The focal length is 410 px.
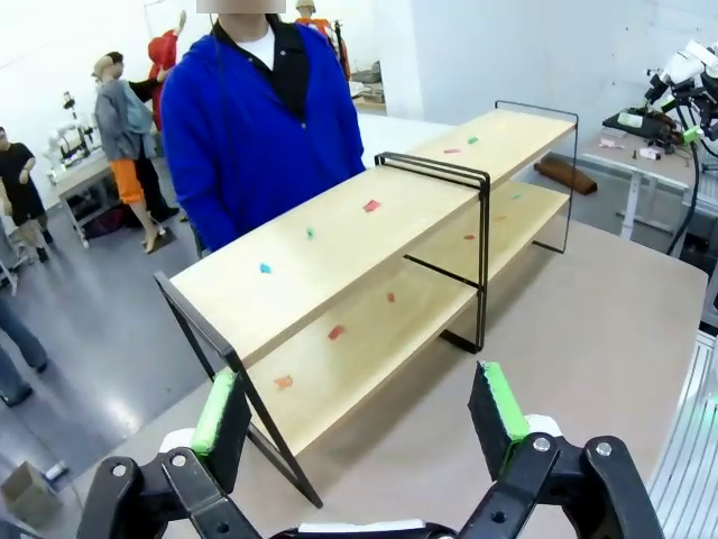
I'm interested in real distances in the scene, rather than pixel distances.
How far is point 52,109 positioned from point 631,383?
5.269m

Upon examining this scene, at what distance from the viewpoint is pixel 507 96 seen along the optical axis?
2661 millimetres

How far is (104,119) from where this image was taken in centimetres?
247.8

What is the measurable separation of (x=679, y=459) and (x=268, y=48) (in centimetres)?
122.6

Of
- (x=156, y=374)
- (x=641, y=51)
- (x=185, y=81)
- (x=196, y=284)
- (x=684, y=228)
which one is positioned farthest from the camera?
(x=641, y=51)

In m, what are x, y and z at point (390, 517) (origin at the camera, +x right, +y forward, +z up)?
(0.045, 0.519, -0.350)

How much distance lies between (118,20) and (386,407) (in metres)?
5.099

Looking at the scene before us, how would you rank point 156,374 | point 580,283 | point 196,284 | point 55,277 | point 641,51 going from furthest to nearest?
point 55,277 > point 641,51 > point 156,374 > point 580,283 > point 196,284

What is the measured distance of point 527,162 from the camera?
2.025 feet

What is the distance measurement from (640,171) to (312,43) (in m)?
1.478

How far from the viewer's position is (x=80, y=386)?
204.0cm

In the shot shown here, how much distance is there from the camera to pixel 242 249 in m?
0.503

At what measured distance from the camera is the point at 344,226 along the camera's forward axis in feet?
1.672

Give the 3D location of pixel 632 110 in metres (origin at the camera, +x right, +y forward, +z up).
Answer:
(1.741, 2.039, 1.052)

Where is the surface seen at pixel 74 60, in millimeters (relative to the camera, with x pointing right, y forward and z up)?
(-3228, 3325, 2436)

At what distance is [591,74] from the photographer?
271.5 centimetres

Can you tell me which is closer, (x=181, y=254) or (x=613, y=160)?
(x=613, y=160)

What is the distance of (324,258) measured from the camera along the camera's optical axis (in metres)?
0.457

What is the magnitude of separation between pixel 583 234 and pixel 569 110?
2.746 metres

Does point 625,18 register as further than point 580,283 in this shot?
Yes

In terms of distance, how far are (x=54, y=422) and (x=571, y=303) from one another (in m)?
2.617

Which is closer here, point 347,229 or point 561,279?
point 347,229

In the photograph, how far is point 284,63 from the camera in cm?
79.3
